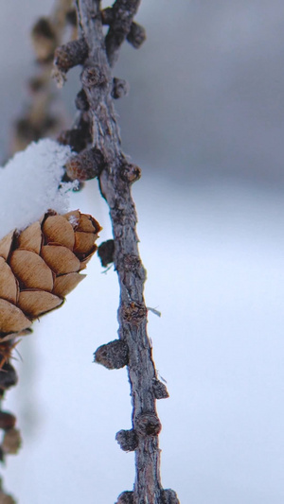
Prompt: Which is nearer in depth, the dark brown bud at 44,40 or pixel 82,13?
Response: pixel 82,13

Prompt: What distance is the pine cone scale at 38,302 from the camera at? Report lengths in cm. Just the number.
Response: 14

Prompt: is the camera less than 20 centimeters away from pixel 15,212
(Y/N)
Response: Y.

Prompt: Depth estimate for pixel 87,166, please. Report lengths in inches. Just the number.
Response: 6

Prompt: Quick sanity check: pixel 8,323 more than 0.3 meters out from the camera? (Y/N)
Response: N.

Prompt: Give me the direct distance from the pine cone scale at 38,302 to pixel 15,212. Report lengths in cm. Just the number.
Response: 2

